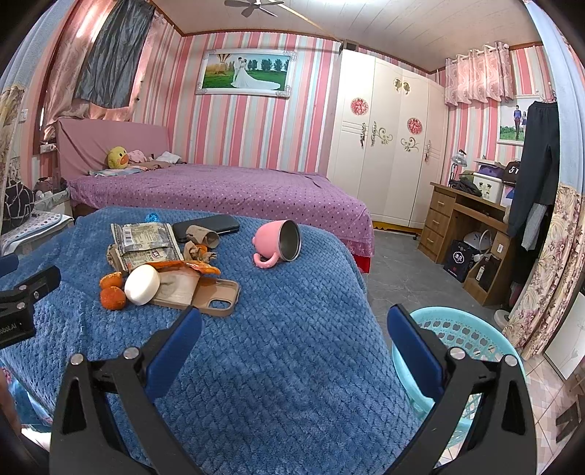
**Question:** At which pixel can you see the glossy pink mug, and how far away, in mm? If it isn't there, say 'absent'.
**Answer:** column 278, row 247, 390 mm

**Question:** From the camera, how far is pixel column 268, row 340?
**Answer:** 238 mm

**Question:** Give the pixel coordinates of the turquoise lattice basket. If it isn't there, say 'absent'.
**Answer:** column 457, row 329

